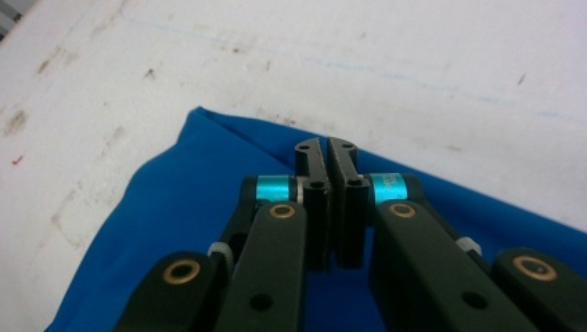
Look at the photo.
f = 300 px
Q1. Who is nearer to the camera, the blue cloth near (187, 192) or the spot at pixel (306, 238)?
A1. spot at pixel (306, 238)

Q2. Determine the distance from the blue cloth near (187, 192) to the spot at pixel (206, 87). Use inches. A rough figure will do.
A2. 3

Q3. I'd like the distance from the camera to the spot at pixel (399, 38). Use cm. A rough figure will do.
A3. 15

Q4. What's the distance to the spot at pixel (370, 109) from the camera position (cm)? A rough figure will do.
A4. 14

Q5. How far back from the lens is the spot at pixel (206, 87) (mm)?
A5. 190

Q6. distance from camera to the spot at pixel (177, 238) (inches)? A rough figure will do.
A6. 6

